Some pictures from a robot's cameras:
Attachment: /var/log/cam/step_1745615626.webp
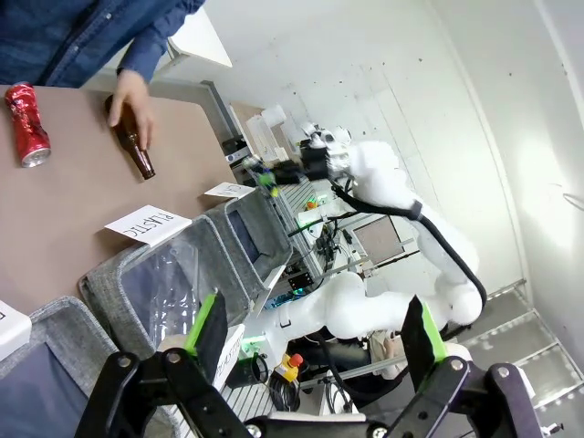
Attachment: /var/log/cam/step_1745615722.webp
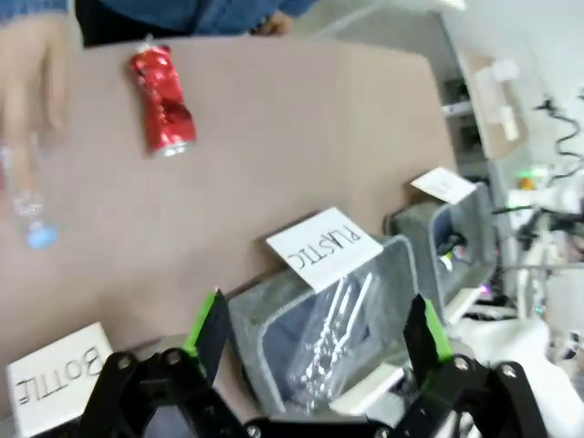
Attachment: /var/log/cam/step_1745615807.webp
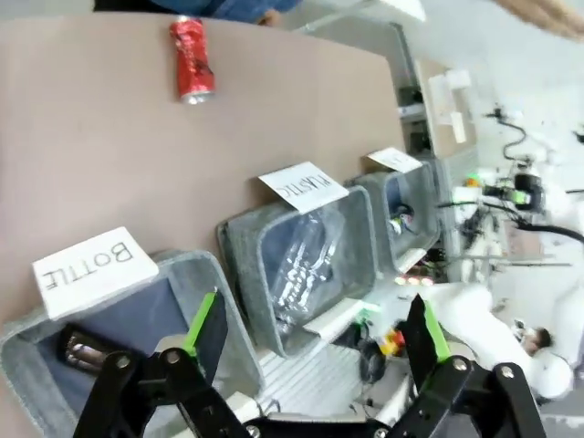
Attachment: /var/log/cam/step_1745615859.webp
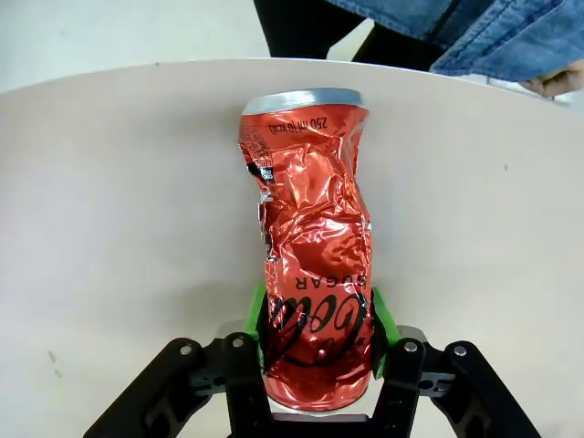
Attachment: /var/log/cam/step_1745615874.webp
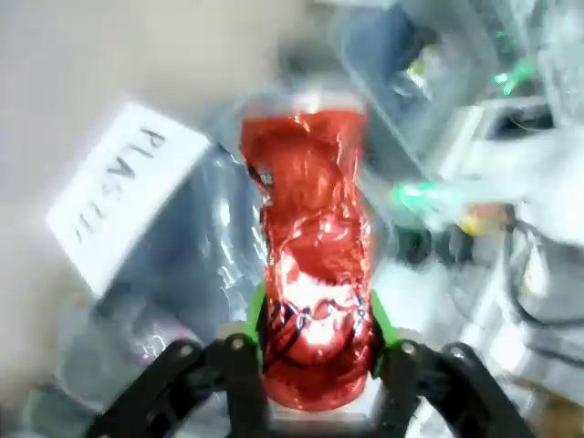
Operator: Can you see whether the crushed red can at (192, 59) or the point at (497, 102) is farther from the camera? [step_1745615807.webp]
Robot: the point at (497, 102)
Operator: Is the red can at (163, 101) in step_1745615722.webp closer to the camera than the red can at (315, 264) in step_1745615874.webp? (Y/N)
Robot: N
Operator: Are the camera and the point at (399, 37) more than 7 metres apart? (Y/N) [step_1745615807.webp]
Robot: N
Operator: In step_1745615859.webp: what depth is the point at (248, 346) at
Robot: 0.103 metres
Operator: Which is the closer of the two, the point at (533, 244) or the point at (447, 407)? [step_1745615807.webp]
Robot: the point at (447, 407)
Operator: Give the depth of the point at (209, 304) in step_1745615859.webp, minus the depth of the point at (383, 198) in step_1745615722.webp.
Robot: -0.441 metres
